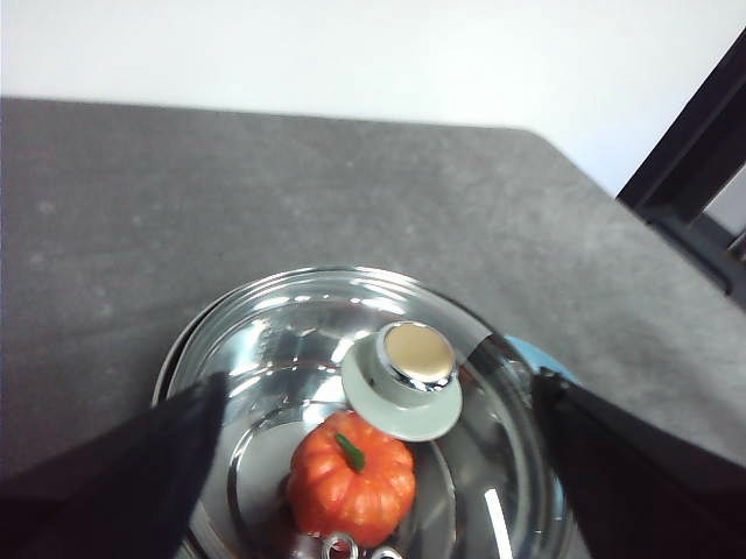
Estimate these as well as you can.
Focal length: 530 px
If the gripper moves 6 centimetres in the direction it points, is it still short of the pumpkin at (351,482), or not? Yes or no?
yes
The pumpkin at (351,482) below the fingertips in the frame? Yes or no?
yes
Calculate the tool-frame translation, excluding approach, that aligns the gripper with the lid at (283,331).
7.0 centimetres left, 9.5 centimetres down
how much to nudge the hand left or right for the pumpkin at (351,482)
1.8 centimetres left
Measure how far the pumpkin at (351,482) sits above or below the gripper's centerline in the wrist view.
15.3 centimetres down
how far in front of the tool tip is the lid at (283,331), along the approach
about 22.7 centimetres
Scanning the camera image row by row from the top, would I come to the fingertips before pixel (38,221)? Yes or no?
no
